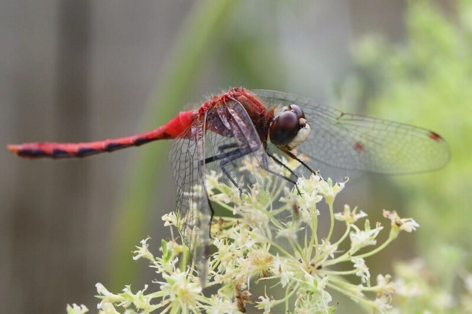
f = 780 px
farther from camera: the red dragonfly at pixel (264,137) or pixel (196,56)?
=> Probably pixel (196,56).
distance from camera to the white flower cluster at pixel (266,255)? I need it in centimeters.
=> Roughly 7.3 centimeters.
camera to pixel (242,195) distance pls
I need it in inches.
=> 3.0 inches or so.
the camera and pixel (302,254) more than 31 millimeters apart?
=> Yes.
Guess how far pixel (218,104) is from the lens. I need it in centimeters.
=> About 9.0 centimeters.
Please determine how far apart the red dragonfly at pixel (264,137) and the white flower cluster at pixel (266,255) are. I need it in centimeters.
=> Somewhere around 2.1 centimeters.
